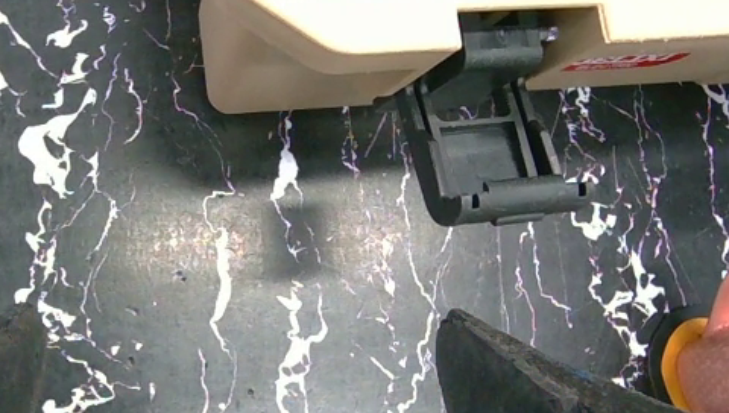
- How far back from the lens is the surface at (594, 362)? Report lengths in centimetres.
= 40.7
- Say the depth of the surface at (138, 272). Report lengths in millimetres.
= 322
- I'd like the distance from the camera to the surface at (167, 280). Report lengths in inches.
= 12.9
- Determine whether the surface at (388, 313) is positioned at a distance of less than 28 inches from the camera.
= yes
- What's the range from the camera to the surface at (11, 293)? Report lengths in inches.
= 11.7
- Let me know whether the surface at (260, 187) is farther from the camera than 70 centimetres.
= no
